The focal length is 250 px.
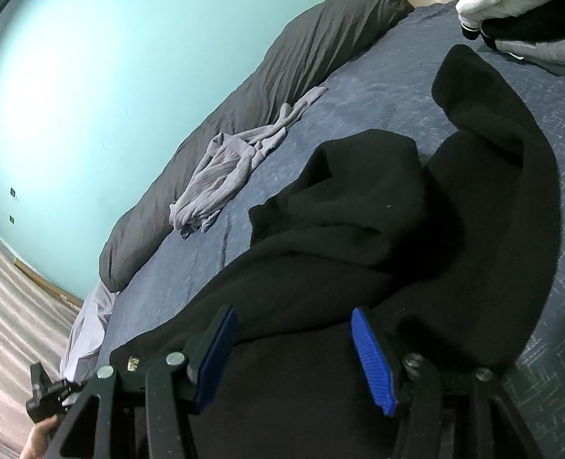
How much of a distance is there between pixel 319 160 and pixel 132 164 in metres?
1.167

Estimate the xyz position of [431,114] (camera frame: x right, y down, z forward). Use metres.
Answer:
(0.175, -0.142, 0.239)

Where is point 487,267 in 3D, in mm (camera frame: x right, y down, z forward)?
(123, 21, 113)

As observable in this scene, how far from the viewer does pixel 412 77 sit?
12.67 inches

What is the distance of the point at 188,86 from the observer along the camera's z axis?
900 mm

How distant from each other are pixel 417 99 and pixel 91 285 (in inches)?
82.57

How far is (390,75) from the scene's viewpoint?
38.7 cm

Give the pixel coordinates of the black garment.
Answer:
(376, 232)

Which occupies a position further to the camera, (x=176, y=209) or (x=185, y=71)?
(x=185, y=71)

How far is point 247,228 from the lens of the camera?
0.421 metres

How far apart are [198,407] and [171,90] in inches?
45.92

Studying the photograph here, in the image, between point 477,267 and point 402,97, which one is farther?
point 402,97

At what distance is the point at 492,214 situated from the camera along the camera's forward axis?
0.403ft

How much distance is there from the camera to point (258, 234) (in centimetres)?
29.1

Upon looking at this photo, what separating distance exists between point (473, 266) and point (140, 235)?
42.29 inches

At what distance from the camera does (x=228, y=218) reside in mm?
533

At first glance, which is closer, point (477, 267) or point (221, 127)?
point (477, 267)

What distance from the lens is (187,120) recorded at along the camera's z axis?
0.982m
